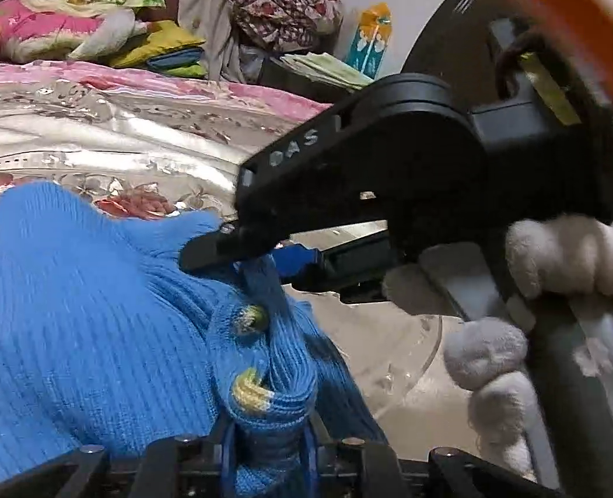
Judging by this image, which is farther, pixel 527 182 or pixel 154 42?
pixel 154 42

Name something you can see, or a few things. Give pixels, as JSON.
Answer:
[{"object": "blue ribbed knit sweater", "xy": [80, 333]}]

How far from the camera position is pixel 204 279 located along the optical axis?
18.7cm

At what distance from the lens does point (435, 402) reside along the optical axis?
28.4 cm

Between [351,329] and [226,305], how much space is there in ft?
0.59

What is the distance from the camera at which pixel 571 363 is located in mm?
106

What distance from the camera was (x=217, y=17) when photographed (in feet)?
5.83

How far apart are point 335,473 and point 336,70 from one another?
1627mm

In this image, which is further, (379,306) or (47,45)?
(47,45)

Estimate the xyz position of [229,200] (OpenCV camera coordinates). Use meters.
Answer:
(-0.082, -0.054, 0.465)

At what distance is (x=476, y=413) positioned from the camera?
119 mm

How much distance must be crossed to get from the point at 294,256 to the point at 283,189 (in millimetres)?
68

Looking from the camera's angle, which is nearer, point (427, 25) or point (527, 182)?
point (527, 182)

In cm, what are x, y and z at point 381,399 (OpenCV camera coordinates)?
(5.0, 9.7, 27.2)

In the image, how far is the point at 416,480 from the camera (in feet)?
0.29

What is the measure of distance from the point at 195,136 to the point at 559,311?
559mm

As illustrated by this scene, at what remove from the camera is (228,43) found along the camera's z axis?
1.82m

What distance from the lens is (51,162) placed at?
0.40 metres
